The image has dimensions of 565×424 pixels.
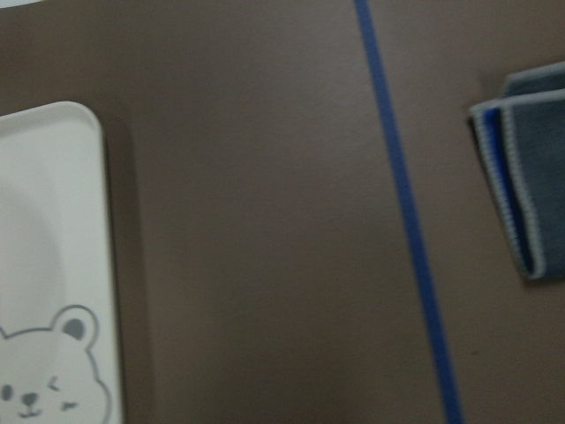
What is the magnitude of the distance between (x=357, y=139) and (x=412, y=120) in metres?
0.040

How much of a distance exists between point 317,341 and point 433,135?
16.1 centimetres

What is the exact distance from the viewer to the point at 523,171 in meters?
0.260

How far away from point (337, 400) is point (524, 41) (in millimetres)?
277

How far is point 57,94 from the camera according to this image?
1.076 feet

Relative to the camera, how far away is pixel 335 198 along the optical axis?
28.4 cm

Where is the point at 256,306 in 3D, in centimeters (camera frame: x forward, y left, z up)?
(27.6, 1.8, -6.5)

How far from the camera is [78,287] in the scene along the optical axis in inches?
11.55

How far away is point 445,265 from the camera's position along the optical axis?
0.264m

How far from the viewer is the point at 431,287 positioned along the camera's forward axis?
26.3cm

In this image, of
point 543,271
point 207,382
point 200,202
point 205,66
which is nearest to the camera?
point 543,271

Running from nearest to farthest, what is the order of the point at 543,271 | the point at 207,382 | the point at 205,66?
the point at 543,271 < the point at 207,382 < the point at 205,66

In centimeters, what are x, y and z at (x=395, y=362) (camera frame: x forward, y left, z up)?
(25.7, -7.0, -9.6)

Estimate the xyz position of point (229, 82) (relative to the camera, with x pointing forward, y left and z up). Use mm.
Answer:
(312, 42, 98)

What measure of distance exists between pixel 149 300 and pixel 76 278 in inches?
2.29

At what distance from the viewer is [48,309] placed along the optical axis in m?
0.293

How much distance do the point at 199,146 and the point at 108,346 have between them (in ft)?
0.509

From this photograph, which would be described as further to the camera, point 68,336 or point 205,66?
point 205,66

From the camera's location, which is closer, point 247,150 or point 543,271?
point 543,271

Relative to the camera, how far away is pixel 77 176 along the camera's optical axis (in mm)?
311

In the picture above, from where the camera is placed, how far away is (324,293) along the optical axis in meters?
0.271

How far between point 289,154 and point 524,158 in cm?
15.4

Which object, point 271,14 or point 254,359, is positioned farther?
point 271,14
